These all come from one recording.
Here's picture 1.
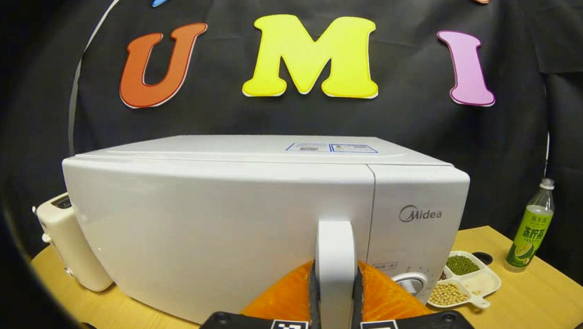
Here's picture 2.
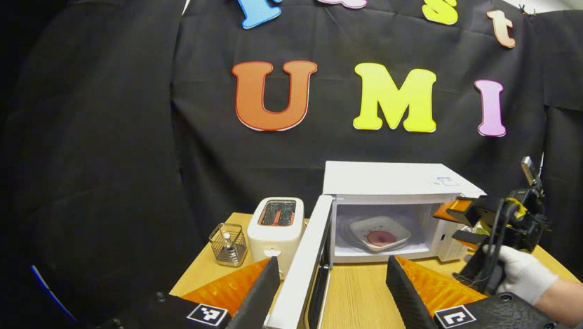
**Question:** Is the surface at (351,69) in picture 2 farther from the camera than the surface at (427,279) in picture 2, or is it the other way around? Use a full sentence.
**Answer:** When the surface at (351,69) in picture 2 and the surface at (427,279) in picture 2 are compared by camera distance, the farther is the surface at (351,69) in picture 2.

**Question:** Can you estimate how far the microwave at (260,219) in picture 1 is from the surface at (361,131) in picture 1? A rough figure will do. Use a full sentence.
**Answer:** The microwave at (260,219) in picture 1 lies at a distance from the surface at (361,131) in picture 1 of about 46 centimeters.

